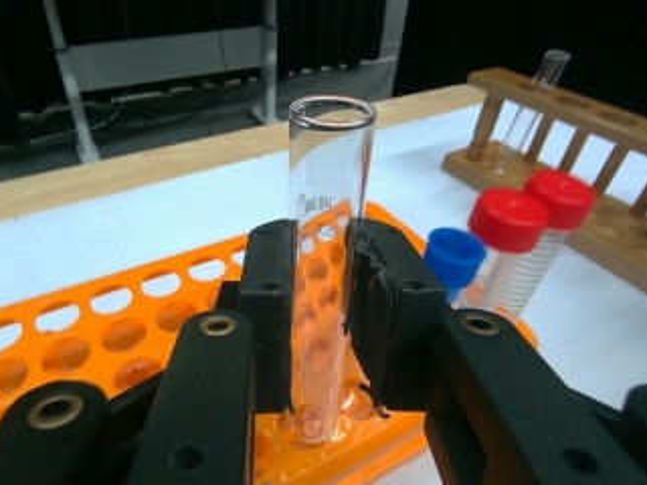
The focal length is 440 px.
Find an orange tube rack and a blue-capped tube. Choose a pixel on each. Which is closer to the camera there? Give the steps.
Orange tube rack: at (55, 344), depth ≈ 17.5 cm
Blue-capped tube: at (455, 257), depth ≈ 12.1 cm
Comparison: 12.1 < 17.5
Answer: blue-capped tube
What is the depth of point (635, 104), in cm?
89.0
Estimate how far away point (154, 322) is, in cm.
18.4
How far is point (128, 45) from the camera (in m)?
1.50
